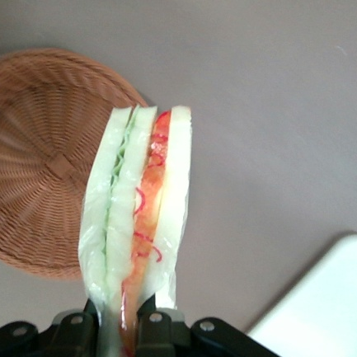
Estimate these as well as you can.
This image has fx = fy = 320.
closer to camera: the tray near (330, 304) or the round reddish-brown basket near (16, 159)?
The round reddish-brown basket.
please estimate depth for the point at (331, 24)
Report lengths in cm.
40.5 centimetres.
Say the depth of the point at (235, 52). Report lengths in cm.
41.2 centimetres.
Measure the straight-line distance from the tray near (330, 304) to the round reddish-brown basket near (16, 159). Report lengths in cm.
50.6 centimetres.
